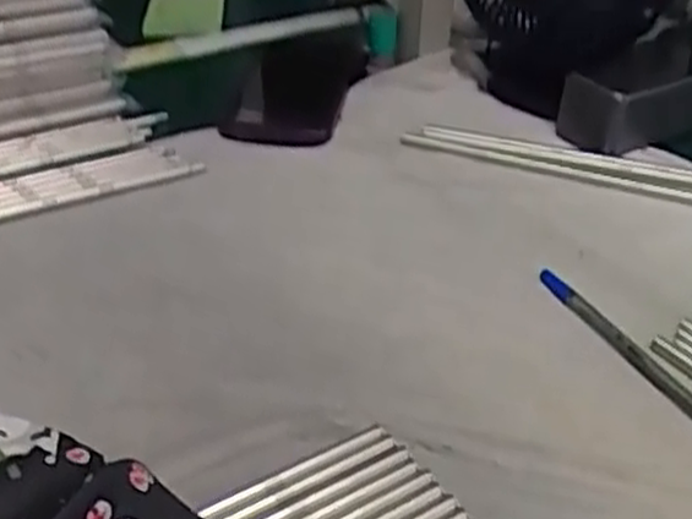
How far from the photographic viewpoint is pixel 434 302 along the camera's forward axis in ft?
1.710

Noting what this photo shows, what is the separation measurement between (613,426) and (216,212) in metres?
0.279

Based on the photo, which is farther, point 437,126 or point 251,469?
point 437,126

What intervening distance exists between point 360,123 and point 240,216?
150 millimetres

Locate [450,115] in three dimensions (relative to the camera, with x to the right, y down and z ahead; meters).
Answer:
(0.083, -0.115, 0.741)

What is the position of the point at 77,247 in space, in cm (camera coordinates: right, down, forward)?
(-15.8, -0.7, 54.9)

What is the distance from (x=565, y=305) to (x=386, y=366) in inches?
4.69

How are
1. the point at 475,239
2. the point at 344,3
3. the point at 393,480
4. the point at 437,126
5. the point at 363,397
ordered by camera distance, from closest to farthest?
the point at 393,480
the point at 363,397
the point at 475,239
the point at 437,126
the point at 344,3

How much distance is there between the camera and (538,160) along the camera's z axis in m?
0.686

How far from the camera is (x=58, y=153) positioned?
25.25 inches

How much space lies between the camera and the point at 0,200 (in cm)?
58.0

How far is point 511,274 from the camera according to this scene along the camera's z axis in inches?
21.55

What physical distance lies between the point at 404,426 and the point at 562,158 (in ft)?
1.076

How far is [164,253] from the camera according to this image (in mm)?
553

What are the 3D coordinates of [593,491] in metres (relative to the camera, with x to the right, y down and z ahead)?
(0.108, 0.101, 0.403)

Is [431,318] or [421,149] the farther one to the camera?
[421,149]

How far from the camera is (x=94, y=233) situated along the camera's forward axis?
564 millimetres

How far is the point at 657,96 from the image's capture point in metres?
0.685

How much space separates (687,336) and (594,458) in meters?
0.122

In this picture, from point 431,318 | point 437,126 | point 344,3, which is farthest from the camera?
point 344,3

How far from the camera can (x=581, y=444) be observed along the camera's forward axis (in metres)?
0.420

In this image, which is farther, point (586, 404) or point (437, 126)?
point (437, 126)

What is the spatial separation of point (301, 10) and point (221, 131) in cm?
35.0
